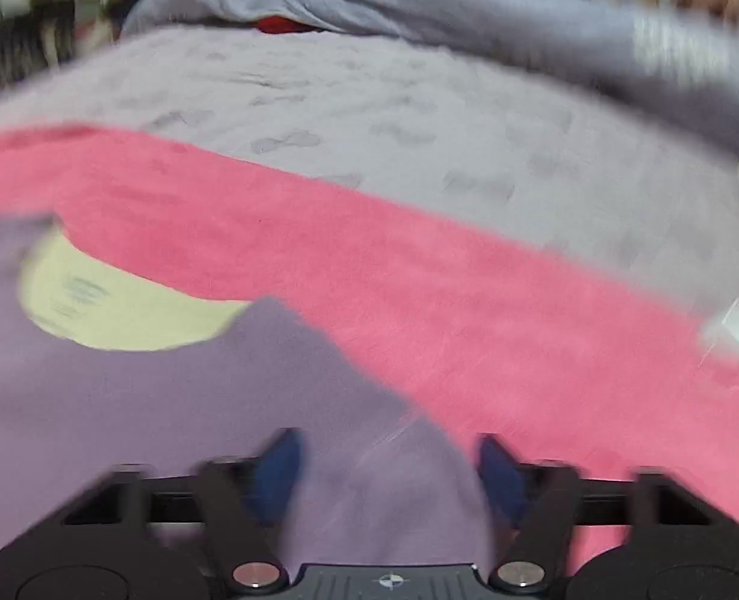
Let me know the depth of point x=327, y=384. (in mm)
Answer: approx. 169 millimeters
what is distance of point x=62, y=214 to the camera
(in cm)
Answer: approx. 24.2 centimeters
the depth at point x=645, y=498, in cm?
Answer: approx. 6.8 centimeters
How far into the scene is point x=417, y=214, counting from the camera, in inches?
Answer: approx. 11.5 inches
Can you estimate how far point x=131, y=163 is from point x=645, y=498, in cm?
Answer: approx. 36.8 centimeters
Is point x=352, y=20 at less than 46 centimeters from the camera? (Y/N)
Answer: N
